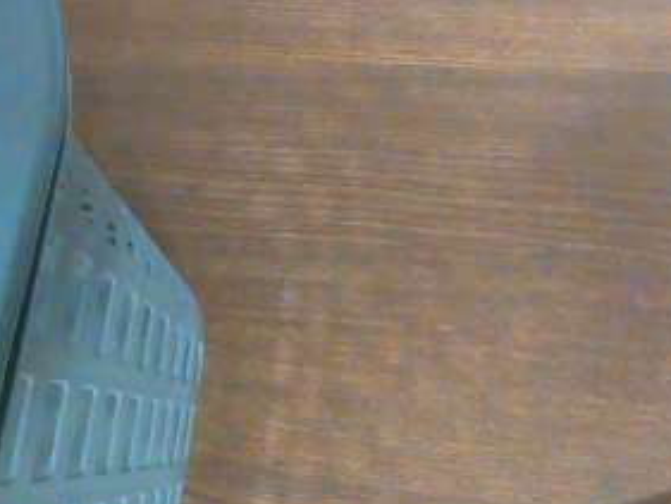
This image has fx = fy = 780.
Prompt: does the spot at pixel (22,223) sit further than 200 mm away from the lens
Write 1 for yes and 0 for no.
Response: 0

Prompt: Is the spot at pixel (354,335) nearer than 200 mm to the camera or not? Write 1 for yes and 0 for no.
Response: 0

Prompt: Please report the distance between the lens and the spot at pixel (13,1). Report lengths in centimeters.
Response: roughly 15.9 cm

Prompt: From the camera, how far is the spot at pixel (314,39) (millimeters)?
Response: roughly 468 mm

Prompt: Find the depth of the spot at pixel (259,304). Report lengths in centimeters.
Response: roughly 43.0 cm

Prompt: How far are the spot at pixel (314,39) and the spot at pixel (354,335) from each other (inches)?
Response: roughly 7.1 in

